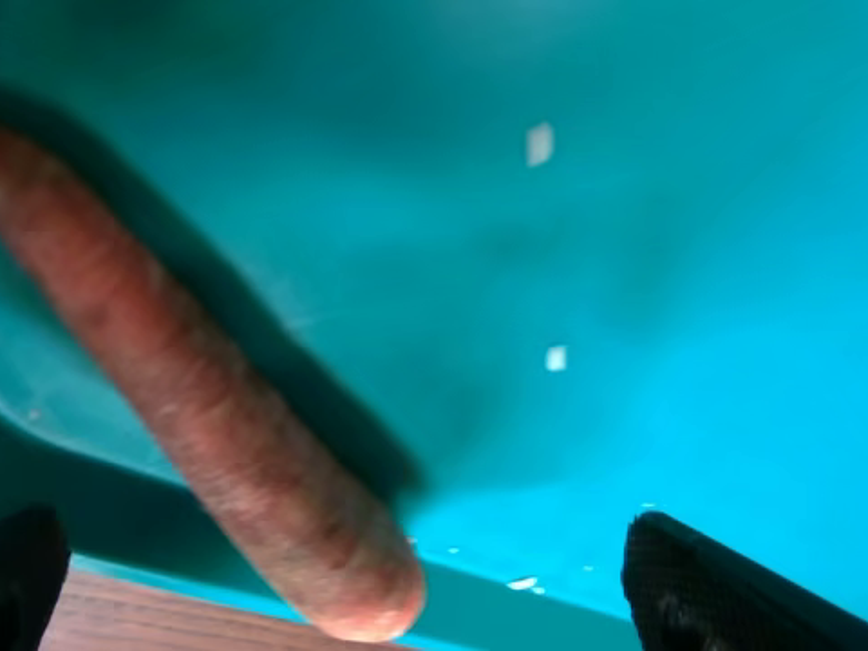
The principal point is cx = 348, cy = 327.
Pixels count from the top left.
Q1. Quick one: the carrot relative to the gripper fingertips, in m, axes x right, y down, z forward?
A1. (-0.005, 0.004, 0.012)

